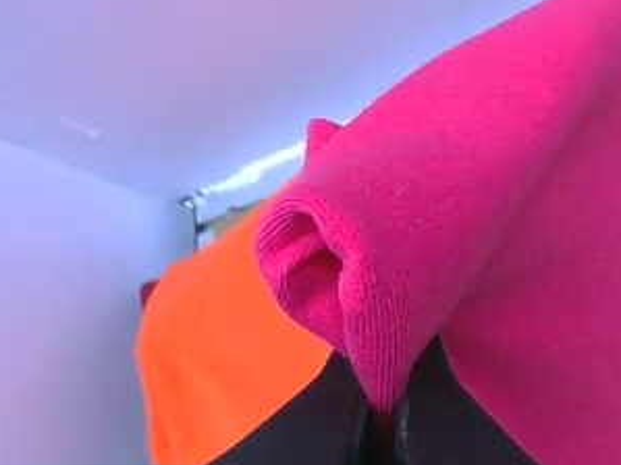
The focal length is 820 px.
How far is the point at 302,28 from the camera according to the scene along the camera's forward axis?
46.7 centimetres

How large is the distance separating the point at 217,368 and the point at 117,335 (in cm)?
13.3

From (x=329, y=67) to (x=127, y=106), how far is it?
0.130 metres

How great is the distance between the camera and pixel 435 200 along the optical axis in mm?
113

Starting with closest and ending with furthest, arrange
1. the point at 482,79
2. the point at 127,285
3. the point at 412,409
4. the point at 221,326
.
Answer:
the point at 412,409
the point at 482,79
the point at 221,326
the point at 127,285

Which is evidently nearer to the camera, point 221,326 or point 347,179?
point 347,179

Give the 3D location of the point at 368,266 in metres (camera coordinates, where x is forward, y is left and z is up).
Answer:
(0.103, -0.007, -0.004)

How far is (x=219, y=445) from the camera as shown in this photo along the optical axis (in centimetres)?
44.9

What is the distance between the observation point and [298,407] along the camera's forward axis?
0.099 metres

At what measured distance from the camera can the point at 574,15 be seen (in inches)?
5.94

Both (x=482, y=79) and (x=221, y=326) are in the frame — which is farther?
(x=221, y=326)

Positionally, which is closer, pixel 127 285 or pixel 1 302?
pixel 1 302

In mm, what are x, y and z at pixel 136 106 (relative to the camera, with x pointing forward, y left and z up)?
(532, 108, 79)

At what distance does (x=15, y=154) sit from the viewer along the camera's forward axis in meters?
0.556

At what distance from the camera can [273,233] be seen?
117 mm

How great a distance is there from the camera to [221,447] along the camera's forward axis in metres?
0.449

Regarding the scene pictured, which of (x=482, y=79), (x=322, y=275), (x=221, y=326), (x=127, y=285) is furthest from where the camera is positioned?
(x=127, y=285)

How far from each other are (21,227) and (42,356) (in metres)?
0.083

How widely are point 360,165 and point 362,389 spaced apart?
1.26 inches

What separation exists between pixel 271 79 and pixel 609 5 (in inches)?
14.66

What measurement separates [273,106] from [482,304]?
1.379ft

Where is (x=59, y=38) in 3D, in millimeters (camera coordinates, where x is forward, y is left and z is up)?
(459, 133, 104)

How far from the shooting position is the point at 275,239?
0.117 metres
